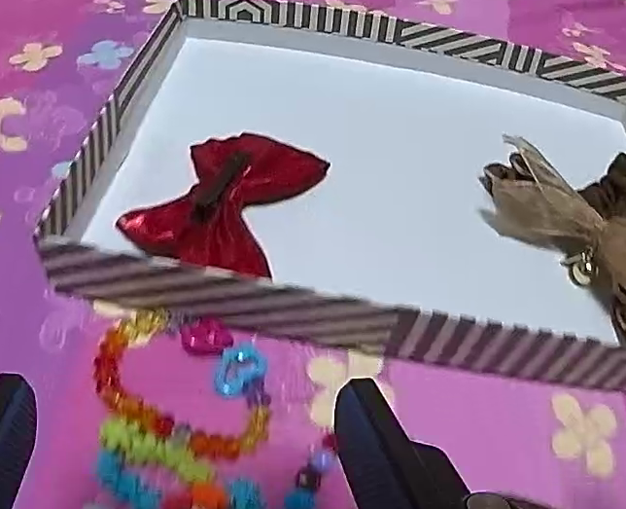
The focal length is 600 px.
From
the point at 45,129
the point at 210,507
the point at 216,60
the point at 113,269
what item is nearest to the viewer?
the point at 210,507

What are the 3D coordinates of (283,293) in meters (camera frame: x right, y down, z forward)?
(-0.011, 0.014, 0.220)

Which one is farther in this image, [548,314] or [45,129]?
[45,129]

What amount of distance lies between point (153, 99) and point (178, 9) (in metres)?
0.074

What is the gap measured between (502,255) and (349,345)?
0.335 ft

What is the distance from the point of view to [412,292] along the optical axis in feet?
0.892

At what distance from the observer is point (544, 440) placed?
0.231m

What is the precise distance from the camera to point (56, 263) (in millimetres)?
228

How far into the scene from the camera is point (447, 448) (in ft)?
0.738

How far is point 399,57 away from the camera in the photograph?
38.5 cm

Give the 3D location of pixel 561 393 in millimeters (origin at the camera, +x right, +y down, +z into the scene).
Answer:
(113, 60, 247)

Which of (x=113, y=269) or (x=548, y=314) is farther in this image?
(x=548, y=314)

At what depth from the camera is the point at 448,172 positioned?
328mm

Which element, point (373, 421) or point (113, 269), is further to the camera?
point (113, 269)

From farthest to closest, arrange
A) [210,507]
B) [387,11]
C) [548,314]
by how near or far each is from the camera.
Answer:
[387,11] → [548,314] → [210,507]

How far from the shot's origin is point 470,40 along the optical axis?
0.370 m

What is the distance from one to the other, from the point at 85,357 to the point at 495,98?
0.992 ft

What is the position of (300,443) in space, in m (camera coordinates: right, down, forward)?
(-0.003, 0.071, 0.219)

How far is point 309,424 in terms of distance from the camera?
8.86 inches

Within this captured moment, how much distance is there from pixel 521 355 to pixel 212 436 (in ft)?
0.413

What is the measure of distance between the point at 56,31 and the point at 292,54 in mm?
179

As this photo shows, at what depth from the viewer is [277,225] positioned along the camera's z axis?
0.941ft

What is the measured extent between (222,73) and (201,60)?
0.021 m
